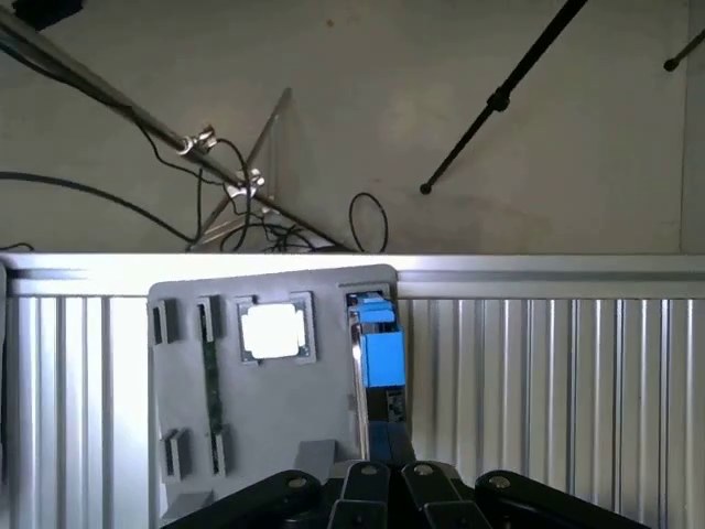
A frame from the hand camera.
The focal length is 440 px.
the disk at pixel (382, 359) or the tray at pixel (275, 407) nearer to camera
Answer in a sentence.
From the camera's viewpoint, the closer of the disk at pixel (382, 359) and the tray at pixel (275, 407) is the disk.

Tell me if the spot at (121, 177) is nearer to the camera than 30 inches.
No

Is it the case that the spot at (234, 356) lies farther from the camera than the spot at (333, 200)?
No

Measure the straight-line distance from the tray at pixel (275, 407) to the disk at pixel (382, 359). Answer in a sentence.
A string stretched from the tray at pixel (275, 407) to the disk at pixel (382, 359) would measure 7.3 inches.

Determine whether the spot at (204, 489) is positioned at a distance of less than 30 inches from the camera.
Yes

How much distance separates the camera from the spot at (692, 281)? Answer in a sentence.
The distance from the camera to the spot at (692, 281) is 14.6 inches.

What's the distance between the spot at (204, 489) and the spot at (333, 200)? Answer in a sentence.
The direct distance between the spot at (204, 489) and the spot at (333, 200) works out to 36.3 inches.

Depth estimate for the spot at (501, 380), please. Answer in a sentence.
The distance from the camera to the spot at (501, 380) comes out to 14.6 inches.

